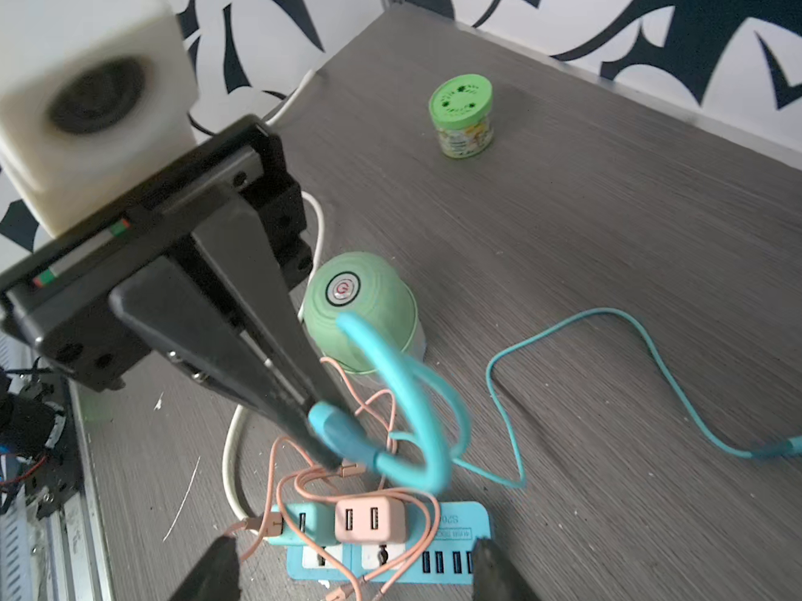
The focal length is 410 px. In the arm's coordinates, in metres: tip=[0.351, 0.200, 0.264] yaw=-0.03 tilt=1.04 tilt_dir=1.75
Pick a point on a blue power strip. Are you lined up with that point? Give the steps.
Blue power strip: at (444, 563)
Where the gripper would land if lowered straight down: (487, 579)
Error right in the image: about -0.025 m
Error up in the image: about 0.008 m
Image right, in the arm's axes = (cos(yaw), sin(yaw)) = (cos(-0.03), sin(-0.03)) = (1.000, -0.030)
Image up, in the arm's axes = (-sin(yaw), cos(yaw)) = (0.030, 1.000)
Move = error right * image right + error up * image up = -0.025 * (1.000, -0.030) + 0.008 * (0.030, 1.000) = (-0.025, 0.009) m
Goal = tip + move = (0.351, 0.200) + (-0.025, 0.009) = (0.326, 0.209) m
Distance to move = sqrt((-0.025)^2 + 0.009^2) = 0.027 m
Lined up (within 0.02 m)? 0.027 >= 0.02, so no
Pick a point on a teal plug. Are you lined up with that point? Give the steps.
Teal plug: at (310, 515)
Where the gripper would land if lowered straight down: (487, 579)
Error right in the image: about -0.106 m
Error up in the image: about 0.034 m
Image right, in the arm's axes = (cos(yaw), sin(yaw)) = (cos(-0.03), sin(-0.03)) = (1.000, -0.030)
Image up, in the arm's axes = (-sin(yaw), cos(yaw)) = (0.030, 1.000)
Move = error right * image right + error up * image up = -0.106 * (1.000, -0.030) + 0.034 * (0.030, 1.000) = (-0.105, 0.037) m
Goal = tip + move = (0.351, 0.200) + (-0.105, 0.037) = (0.246, 0.237) m
Distance to move = sqrt((-0.105)^2 + 0.037^2) = 0.111 m
Lined up (within 0.02 m)? 0.111 >= 0.02, so no
